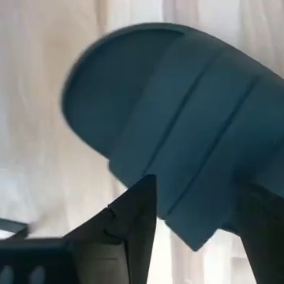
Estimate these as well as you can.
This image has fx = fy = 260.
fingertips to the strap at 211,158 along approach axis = 14 millimeters
